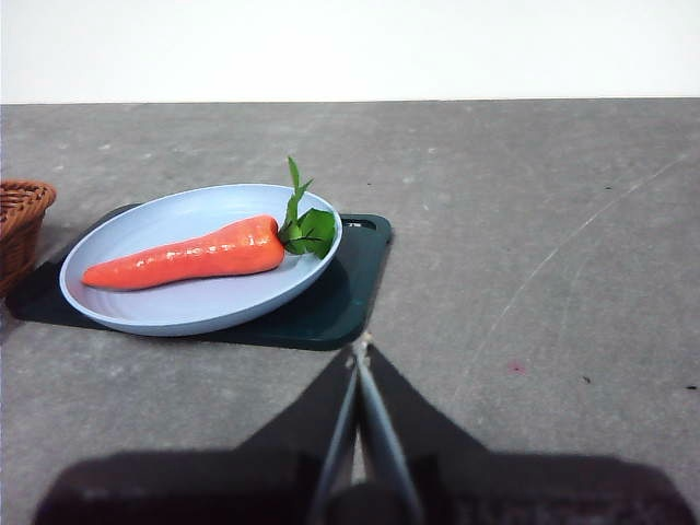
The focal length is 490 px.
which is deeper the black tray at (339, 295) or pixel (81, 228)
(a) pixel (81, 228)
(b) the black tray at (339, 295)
a
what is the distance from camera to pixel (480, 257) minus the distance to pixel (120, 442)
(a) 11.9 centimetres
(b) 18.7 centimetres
a
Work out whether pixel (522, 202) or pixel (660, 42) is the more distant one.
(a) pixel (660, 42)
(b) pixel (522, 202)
a
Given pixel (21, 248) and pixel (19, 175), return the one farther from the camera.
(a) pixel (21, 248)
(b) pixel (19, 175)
b
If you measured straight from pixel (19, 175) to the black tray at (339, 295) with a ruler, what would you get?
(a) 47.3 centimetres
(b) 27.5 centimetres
a
